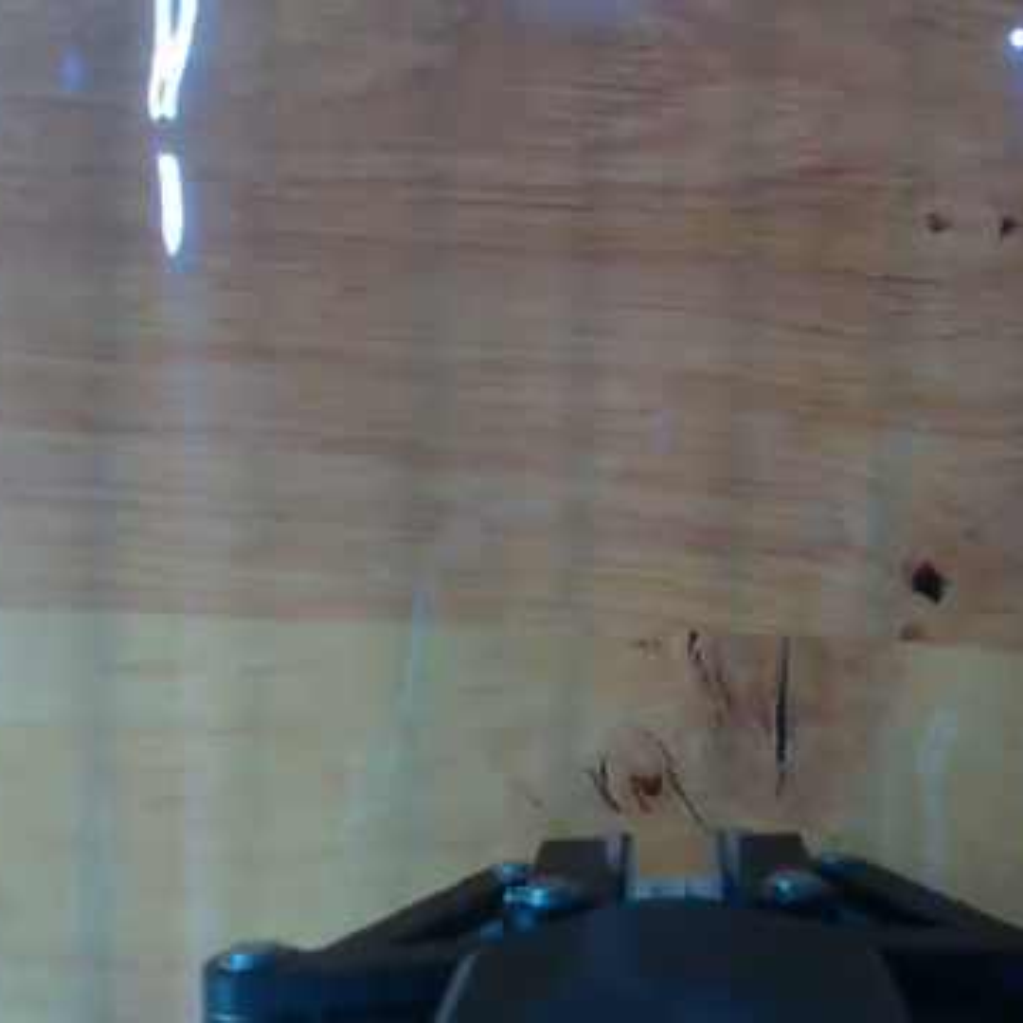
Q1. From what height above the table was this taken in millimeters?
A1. 323 mm.

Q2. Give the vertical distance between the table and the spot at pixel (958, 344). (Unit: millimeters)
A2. 0 mm.

